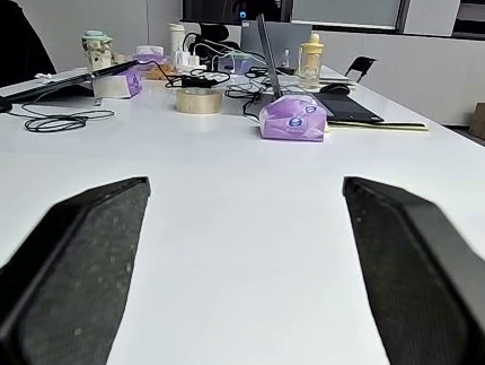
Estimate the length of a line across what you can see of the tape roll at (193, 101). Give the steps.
Physical size ≈ 10.2 cm
Edge pixels: (177, 101), (221, 101)
Apparent size = 221 − 177 = 44 px
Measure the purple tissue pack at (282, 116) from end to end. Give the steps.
Physical size ≈ 12.4 cm
Edge pixels: (259, 115), (325, 119)
Apparent size = √((325 − 259)² + (119 − 115)²) = 66 px
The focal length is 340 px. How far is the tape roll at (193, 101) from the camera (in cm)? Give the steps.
Distance = focal length × physical size ÷ apparent size = 340 × 10.2 ÷ 44 = 78.8 cm
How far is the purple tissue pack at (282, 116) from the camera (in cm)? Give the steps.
Distance = focal length × physical size ÷ apparent size = 340 × 12.4 ÷ 66 = 63.9 cm
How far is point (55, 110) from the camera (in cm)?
74.4
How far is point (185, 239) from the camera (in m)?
0.33
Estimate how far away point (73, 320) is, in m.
0.06
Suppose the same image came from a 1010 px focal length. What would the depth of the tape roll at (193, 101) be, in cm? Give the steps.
Distance = focal length × physical size ÷ apparent size = 1010 × 10.2 ÷ 44 = 234.1 cm
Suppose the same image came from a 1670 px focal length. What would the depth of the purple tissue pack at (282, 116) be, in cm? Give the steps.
Distance = focal length × physical size ÷ apparent size = 1670 × 12.4 ÷ 66 = 313.8 cm
